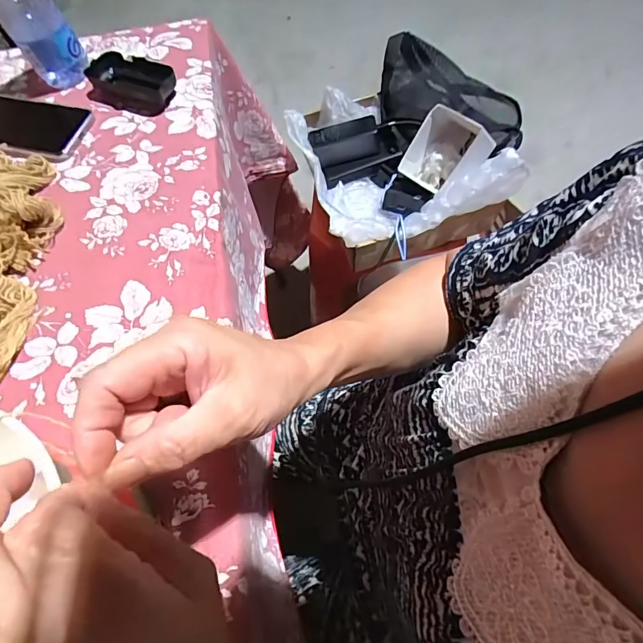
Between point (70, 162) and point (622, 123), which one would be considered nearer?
point (70, 162)

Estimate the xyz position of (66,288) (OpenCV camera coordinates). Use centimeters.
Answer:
(-24.9, -3.2, 40.4)

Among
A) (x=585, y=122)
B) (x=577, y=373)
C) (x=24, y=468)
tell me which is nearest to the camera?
(x=24, y=468)

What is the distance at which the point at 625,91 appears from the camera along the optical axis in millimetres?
1655

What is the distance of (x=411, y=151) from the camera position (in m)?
0.688

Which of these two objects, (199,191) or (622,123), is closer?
(199,191)

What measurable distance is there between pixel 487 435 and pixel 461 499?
0.147 ft

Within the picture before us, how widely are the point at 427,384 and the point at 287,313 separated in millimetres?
1170

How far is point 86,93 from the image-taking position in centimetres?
52.7

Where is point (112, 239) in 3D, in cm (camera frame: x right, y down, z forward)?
(-21.4, -8.5, 42.3)

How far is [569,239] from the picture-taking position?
0.236m

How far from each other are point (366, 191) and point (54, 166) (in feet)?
1.642

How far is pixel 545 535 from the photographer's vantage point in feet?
0.602

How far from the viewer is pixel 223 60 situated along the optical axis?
0.614m

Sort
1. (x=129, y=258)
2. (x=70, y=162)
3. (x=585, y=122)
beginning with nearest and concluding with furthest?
(x=129, y=258), (x=70, y=162), (x=585, y=122)

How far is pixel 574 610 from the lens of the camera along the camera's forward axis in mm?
164

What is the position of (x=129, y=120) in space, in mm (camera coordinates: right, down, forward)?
(-232, -243, 497)

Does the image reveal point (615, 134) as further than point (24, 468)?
Yes

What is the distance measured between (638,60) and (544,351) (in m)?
2.154

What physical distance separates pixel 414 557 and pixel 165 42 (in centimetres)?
66.7

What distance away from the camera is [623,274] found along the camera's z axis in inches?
7.67

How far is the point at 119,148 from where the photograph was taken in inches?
18.87

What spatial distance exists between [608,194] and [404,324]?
151 millimetres
